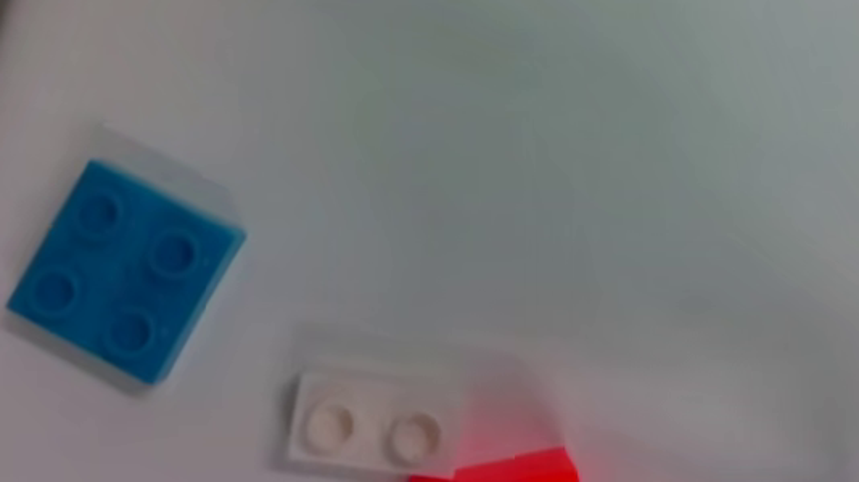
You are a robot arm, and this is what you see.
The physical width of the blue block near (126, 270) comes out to 3.1 centimetres.
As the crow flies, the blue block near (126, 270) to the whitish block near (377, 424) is 5.4 centimetres.
